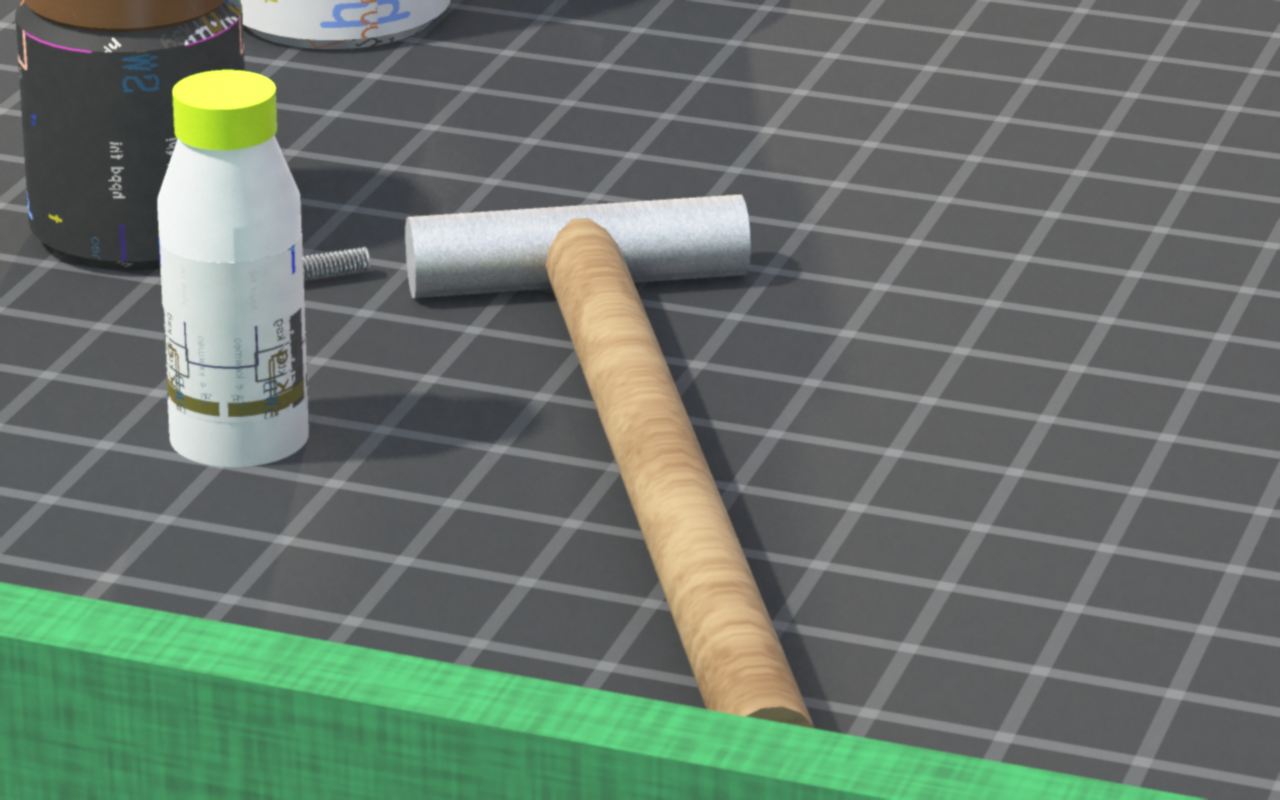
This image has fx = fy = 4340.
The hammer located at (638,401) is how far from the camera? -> roughly 1.29 m
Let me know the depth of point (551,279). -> roughly 1.40 m
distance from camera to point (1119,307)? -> roughly 1.41 m
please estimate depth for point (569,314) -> roughly 1.37 m
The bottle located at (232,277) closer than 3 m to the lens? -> yep
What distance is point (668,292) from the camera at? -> roughly 1.42 m
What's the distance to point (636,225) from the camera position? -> roughly 1.41 m
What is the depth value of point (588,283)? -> roughly 1.37 m
